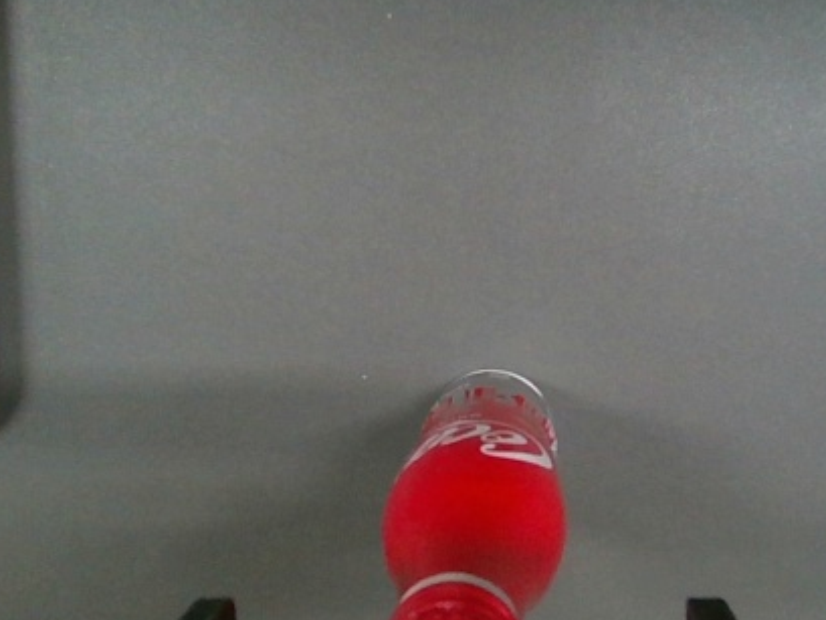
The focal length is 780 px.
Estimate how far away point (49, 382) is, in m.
0.321
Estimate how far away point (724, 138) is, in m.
0.308
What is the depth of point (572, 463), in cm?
32.7
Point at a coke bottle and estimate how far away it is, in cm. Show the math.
Position in the image: (477, 505)
Endpoints: (387, 556), (558, 562)
Size in the image = √((558 - 387)² + (562 - 556)²) = 171 px
Actual size ≈ 4.2 cm
Distance = focal length · actual size / size in the image = 780 · 4.2 / 171 = 19.2 cm
